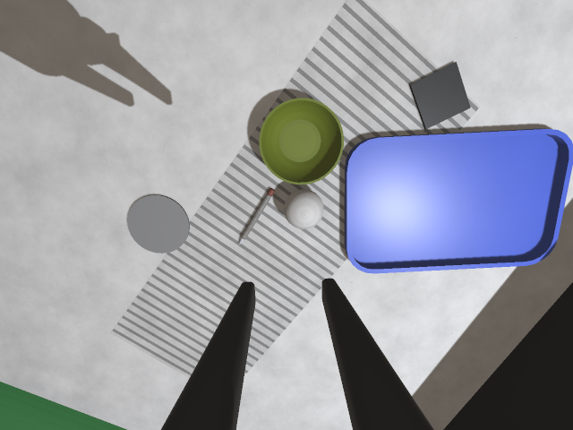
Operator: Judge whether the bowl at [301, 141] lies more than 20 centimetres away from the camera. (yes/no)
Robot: Yes.
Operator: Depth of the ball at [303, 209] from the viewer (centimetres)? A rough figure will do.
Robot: 43 centimetres.
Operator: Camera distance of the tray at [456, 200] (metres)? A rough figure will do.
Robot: 0.48 metres.
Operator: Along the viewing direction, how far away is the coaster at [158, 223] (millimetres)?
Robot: 487 millimetres.
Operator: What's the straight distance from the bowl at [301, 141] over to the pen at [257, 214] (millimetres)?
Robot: 125 millimetres.
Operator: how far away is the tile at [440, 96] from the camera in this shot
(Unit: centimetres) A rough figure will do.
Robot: 44 centimetres.
